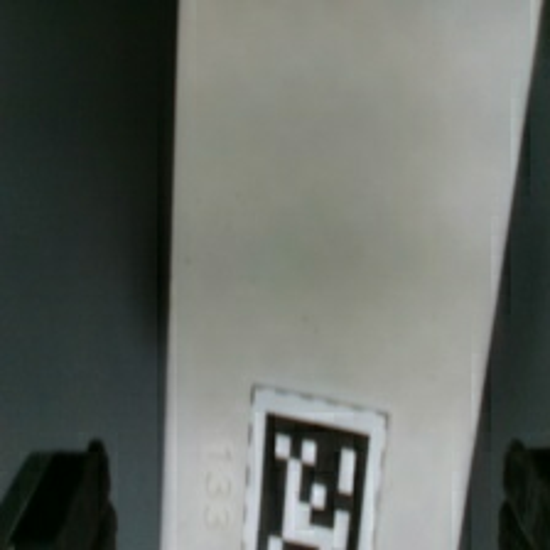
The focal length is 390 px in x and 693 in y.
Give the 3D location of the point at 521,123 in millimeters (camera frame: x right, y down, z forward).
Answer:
(41, -14, 66)

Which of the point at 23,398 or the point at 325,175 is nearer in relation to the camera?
the point at 325,175

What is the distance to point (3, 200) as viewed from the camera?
0.332 feet

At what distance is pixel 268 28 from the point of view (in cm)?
6.5

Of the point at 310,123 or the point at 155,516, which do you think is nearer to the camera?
the point at 310,123

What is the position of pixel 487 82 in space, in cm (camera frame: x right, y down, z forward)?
(3.5, -1.8, 6.5)

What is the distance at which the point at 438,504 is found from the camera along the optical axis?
7.6 centimetres

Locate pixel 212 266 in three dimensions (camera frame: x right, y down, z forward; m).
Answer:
(-0.012, 0.000, 0.070)

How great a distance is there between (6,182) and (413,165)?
0.100 meters

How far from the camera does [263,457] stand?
7.5 cm

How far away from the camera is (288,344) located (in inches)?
2.84

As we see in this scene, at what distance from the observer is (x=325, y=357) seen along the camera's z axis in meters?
0.072

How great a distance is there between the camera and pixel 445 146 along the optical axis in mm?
67

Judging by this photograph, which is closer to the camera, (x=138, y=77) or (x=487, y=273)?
(x=487, y=273)

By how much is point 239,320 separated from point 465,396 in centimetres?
4.3

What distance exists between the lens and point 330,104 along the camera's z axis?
0.066 metres

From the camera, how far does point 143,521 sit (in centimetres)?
11.3

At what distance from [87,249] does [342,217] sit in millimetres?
70

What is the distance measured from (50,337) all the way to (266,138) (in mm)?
75
